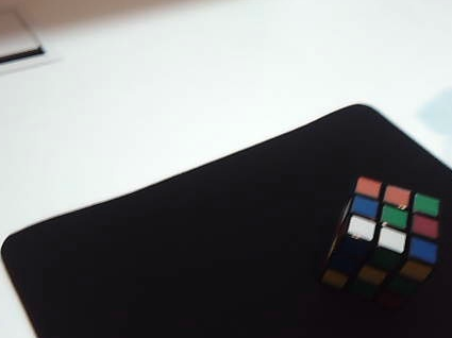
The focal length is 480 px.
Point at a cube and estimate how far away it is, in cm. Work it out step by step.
Position in the image: (381, 257)
Edges: (368, 299), (407, 188)
Size in pixels = sqrt((407 - 368)**2 + (299 - 188)**2) = 118 px
True size ~ 7.9 cm
Distance from the camera = focal length * true size / size in pixels = 480 * 7.9 / 118 = 32.1 cm
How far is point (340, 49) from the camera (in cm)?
55.5
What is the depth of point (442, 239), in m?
0.379
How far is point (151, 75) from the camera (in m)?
0.483
